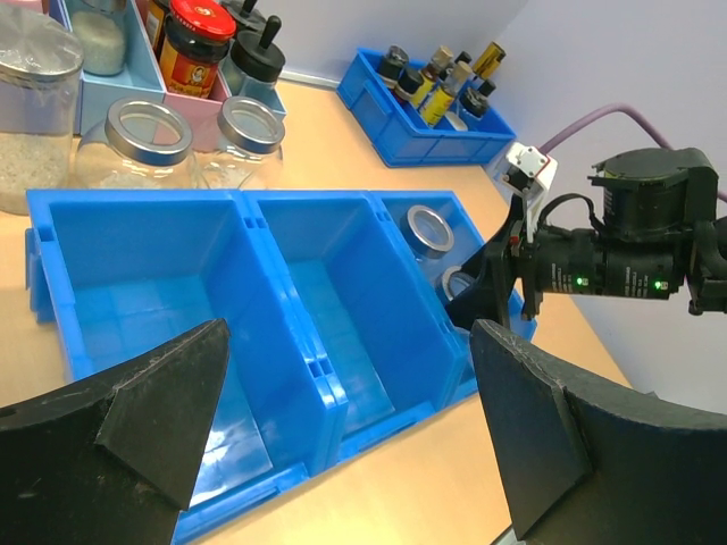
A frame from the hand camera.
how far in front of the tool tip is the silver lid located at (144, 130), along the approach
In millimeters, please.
Looking down the gripper's axis, the fingertips are behind the silver lid located at (144, 130) by 254 millimeters.
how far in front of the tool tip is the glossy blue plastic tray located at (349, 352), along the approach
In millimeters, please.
Looking down the gripper's axis, the fingertips are behind the glossy blue plastic tray located at (349, 352) by 164 millimeters.
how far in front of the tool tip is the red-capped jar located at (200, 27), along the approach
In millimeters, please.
Looking down the gripper's axis, the fingertips are behind the red-capped jar located at (200, 27) by 387 millimeters.
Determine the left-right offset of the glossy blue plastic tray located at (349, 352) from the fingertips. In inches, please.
The lateral shift required before the jaws line up with the glossy blue plastic tray located at (349, 352) is 0.5 inches to the left.
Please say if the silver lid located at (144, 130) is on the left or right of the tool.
To reach the silver lid located at (144, 130), the hand has to go left.
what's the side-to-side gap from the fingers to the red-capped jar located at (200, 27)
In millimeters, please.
For the fingers to line up with the red-capped jar located at (200, 27), the hand should shift 158 millimeters to the left.
